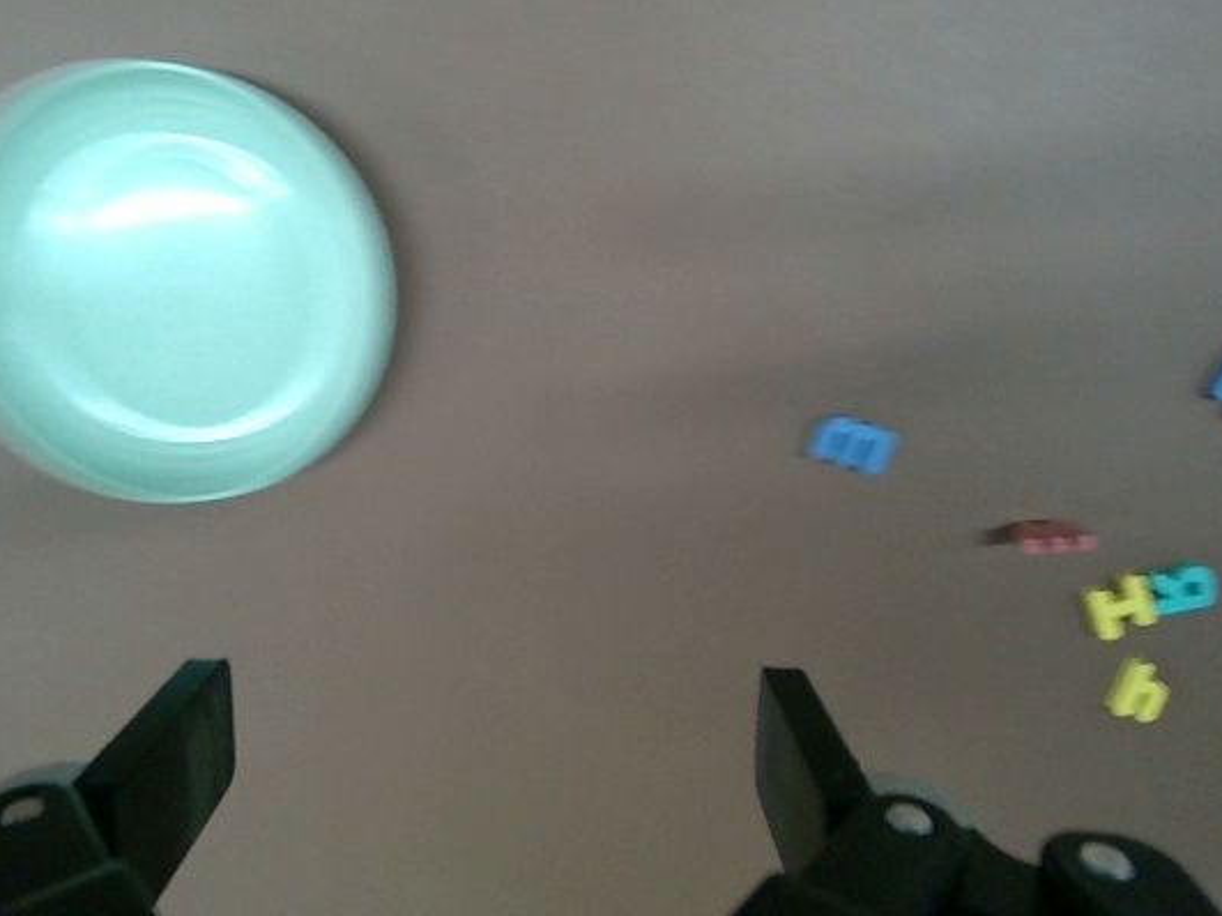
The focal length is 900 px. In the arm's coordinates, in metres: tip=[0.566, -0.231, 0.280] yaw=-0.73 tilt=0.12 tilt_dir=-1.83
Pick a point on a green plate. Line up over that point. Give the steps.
Green plate: pixel (155, 261)
Where the gripper would land: (500, 388)
Error right in the image: about -0.159 m
Error up in the image: about 0.067 m
Image right, in the arm's axes = (cos(yaw), sin(yaw)) = (cos(-0.73), sin(-0.73)) = (0.745, -0.667)
Image up, in the arm's axes = (-sin(yaw), cos(yaw)) = (0.667, 0.745)
Move = error right * image right + error up * image up = -0.159 * (0.745, -0.667) + 0.067 * (0.667, 0.745) = (-0.074, 0.156) m
New position = tip + move = (0.566, -0.231) + (-0.074, 0.156) = (0.492, -0.075) m
Length of the move = sqrt((-0.074)^2 + 0.156^2) = 0.173 m
Lined up before the move (within 0.02 m)? 0.173 >= 0.02, so no
